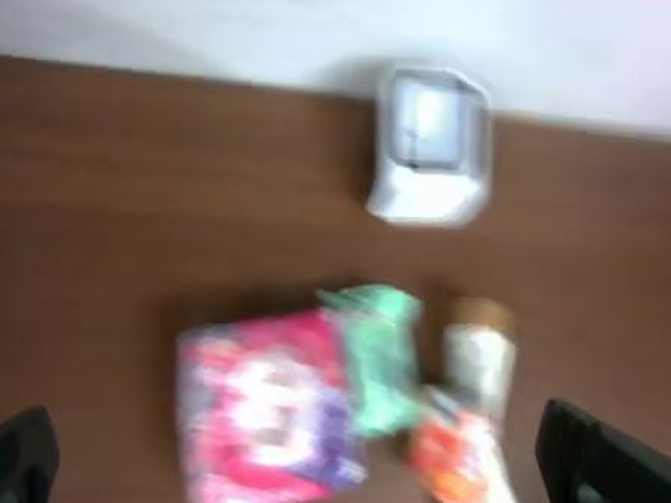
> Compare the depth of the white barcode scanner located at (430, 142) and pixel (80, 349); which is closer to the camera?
pixel (80, 349)
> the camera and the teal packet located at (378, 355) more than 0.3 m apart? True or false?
True.
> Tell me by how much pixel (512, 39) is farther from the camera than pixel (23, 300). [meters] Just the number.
0.086
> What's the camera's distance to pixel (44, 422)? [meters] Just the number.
0.088
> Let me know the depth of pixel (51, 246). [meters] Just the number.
0.406
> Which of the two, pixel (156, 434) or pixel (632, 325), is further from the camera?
pixel (632, 325)
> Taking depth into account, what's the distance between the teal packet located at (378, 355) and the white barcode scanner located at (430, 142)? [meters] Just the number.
0.195
